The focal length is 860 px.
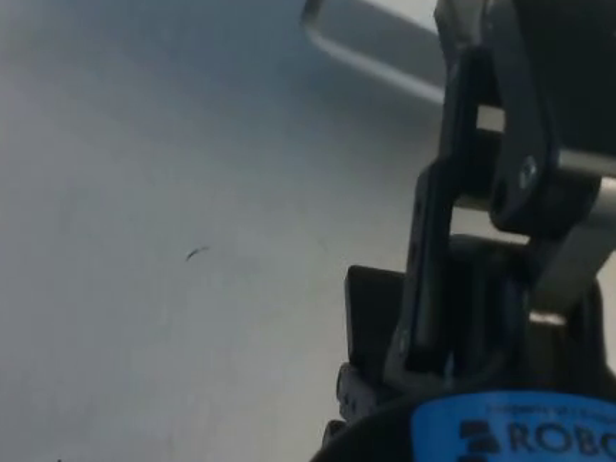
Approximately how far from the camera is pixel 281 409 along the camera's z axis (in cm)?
56.0

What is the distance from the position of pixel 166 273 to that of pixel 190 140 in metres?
0.09

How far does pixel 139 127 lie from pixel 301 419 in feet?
0.70

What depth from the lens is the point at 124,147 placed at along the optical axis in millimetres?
543

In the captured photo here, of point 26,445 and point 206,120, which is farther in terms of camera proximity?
point 26,445

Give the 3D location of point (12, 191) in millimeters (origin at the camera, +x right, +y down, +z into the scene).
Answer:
(-187, -24, 551)

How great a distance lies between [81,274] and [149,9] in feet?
0.56

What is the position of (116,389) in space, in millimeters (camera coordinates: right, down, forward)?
(-126, 104, 565)

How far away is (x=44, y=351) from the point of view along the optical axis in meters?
0.56

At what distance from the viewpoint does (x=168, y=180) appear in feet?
1.78

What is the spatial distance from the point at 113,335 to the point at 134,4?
20.7cm

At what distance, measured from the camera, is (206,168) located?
0.54m

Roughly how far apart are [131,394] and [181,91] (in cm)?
19.8

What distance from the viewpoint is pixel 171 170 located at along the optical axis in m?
0.54

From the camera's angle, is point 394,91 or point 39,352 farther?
point 39,352

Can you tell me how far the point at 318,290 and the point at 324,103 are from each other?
0.12m

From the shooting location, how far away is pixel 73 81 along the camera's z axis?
1.771ft

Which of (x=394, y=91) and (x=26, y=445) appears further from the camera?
(x=26, y=445)

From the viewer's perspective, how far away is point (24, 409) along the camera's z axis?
1.874 ft

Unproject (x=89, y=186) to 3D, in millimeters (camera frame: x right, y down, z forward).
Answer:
(-138, -28, 548)

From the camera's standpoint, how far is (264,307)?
21.70 inches
